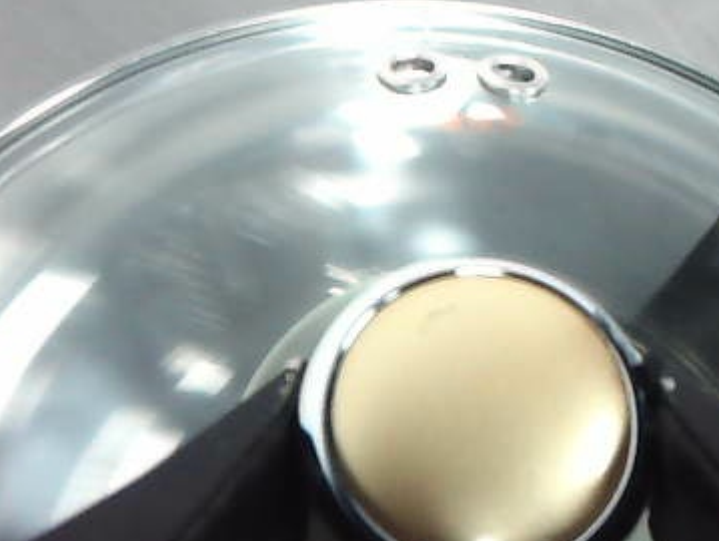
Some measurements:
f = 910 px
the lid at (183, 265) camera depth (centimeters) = 18.5
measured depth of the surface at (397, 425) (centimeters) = 10.4
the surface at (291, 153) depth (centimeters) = 18.7
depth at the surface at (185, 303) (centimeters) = 18.5
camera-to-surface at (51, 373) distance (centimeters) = 17.8
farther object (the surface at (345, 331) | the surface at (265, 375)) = surface at (265, 375)
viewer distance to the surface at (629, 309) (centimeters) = 18.2
